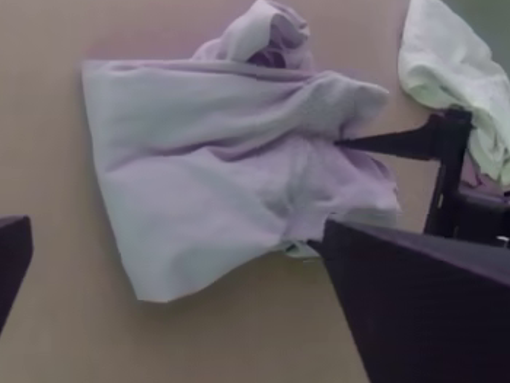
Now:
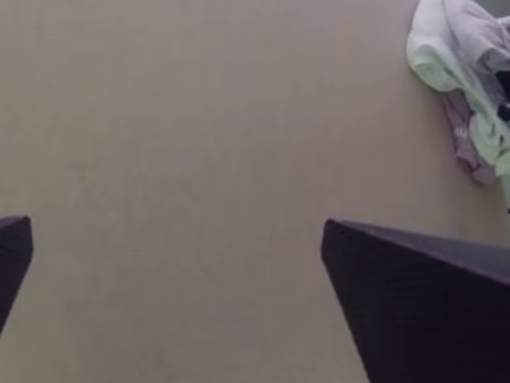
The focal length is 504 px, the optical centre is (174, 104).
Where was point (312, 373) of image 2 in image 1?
out of view
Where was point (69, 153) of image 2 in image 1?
[37, 286]
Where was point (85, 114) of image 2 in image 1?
[49, 237]
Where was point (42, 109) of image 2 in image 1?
hidden
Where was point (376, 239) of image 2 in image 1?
on the gripper
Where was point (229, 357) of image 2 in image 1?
out of view
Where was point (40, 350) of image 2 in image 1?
out of view
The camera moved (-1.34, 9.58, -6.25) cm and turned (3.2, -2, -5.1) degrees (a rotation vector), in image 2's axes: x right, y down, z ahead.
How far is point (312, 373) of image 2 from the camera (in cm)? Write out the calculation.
Same point in image 1: out of view, so can't triangulate
Estimated depth ≈ 42.3 cm
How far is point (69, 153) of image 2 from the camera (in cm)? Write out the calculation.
Same point in image 1: (37, 286)
Lens distortion: too large to triangulate
Estimated depth ≈ 37.6 cm
